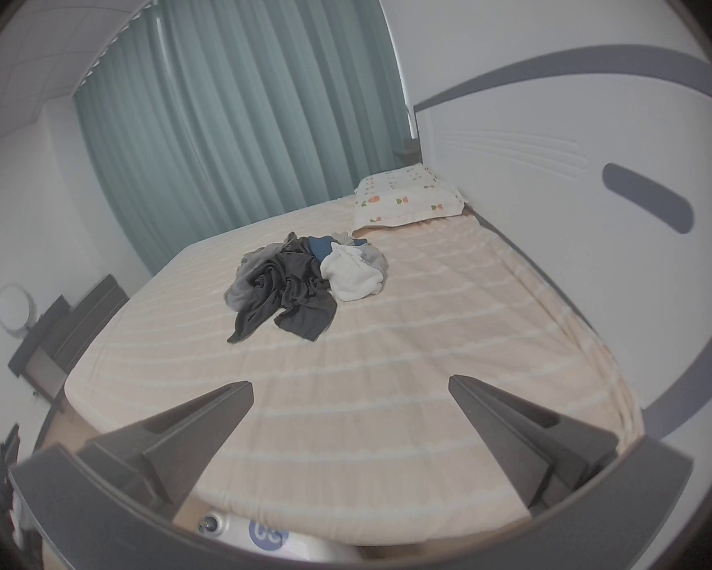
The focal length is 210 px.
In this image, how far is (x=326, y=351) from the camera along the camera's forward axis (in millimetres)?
411

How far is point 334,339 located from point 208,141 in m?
1.903

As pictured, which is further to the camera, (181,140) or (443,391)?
(181,140)

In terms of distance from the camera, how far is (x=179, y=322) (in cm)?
61.2

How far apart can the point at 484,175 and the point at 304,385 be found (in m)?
0.712

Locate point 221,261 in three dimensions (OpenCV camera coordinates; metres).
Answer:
(-0.683, -0.115, 0.956)

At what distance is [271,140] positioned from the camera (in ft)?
4.330

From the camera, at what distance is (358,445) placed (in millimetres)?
262

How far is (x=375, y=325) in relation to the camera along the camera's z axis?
43.5 cm

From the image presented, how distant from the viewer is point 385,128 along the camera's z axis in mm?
1328

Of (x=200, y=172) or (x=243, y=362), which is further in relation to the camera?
(x=200, y=172)

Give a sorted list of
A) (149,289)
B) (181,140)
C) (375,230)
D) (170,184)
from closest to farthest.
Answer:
(375,230), (149,289), (181,140), (170,184)

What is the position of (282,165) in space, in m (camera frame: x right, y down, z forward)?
(-0.560, -0.922, 1.441)

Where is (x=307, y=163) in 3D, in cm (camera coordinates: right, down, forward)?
(-36.0, -92.0, 144.5)

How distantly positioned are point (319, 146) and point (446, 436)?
1.708 metres

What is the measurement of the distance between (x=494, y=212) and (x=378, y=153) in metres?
1.233

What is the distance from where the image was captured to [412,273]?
1.760ft

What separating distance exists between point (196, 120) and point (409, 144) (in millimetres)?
1698

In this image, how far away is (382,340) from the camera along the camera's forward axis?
400mm

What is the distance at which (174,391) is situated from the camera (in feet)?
1.274

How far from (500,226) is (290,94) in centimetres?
156.8

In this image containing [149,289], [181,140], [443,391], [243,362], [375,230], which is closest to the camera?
[443,391]
